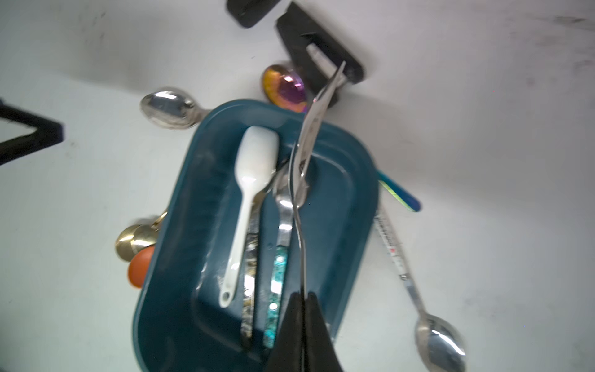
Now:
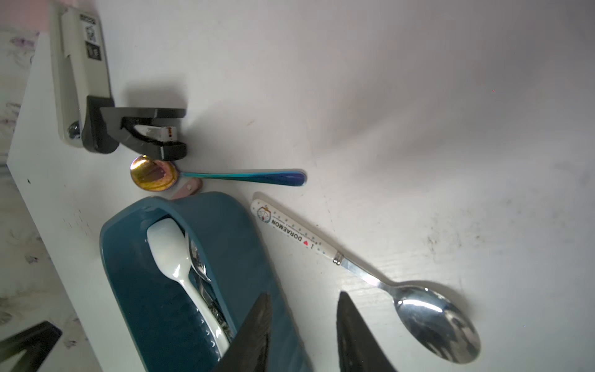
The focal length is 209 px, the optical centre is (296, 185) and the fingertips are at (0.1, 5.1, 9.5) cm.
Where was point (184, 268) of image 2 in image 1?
[256, 186]
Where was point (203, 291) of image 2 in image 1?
[252, 216]
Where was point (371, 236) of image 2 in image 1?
[432, 275]
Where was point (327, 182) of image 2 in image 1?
[427, 222]
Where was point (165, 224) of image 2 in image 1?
[272, 139]
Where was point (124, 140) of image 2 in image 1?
[293, 45]
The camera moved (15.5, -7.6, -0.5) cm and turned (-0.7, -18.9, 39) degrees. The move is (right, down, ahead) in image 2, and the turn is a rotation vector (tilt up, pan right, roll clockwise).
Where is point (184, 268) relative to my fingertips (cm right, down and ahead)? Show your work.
Same point in image 1: (256, 186)
Lens distortion: small
Corrected for the turn = (256, 186) rotated by (0.7, 18.9, -39) degrees = (329, 186)
Shift in x = 329 − 184 = 145 px
Pixels from centre = 329 − 296 = 33 px
Depth = (focal length × move right − pixels from centre × move ahead) ÷ shift = (209 × 15.5 − 33 × (-0.5)) ÷ 145 = (3239.5 − (-16.5)) ÷ 145 = 3256 ÷ 145 = 22.5 cm
Right of the camera ≈ -12.1 cm
Down from the camera ≈ 8.3 cm
From the fingertips = (right, down, depth) − fingertips = (-12.1, 8.3, 22.5) − (0.1, 5.1, 9.5) = (-12.2, 3.2, 13.0) cm
If I closed now, would that point be between the fingertips? no
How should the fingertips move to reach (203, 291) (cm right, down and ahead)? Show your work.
Same point in image 1: (252, 216)
Lens distortion: small
Corrected for the turn = (252, 216) rotated by (0.7, 18.9, -39) degrees = (345, 212)
Shift in x = 345 − 203 = 142 px
Pixels from centre = 345 − 296 = 49 px
Depth = (focal length × move right − pixels from centre × move ahead) ÷ shift = (209 × 15.5 − 49 × (-0.5)) ÷ 142 = (3239.5 − (-24.5)) ÷ 142 = 3264 ÷ 142 = 23.0 cm
Right of the camera ≈ -10.3 cm
Down from the camera ≈ 10.9 cm
From the fingertips = (right, down, depth) − fingertips = (-10.3, 10.9, 23.0) − (0.1, 5.1, 9.5) = (-10.4, 5.8, 13.5) cm
If I closed now, would that point be between the fingertips? no
